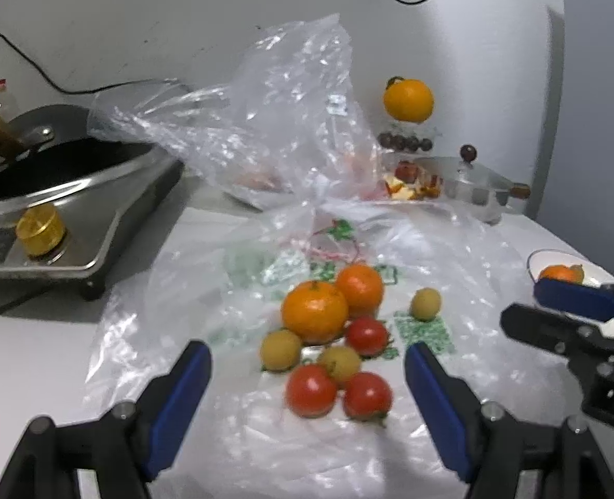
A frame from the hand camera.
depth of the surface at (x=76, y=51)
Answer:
It's about 16.8 inches away.
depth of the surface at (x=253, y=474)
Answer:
It's about 4.8 inches away.
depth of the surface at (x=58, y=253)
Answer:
It's about 6.8 inches away.
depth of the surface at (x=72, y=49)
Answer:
It's about 16.6 inches away.
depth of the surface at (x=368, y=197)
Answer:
It's about 15.6 inches away.
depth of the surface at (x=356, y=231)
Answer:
It's about 11.2 inches away.
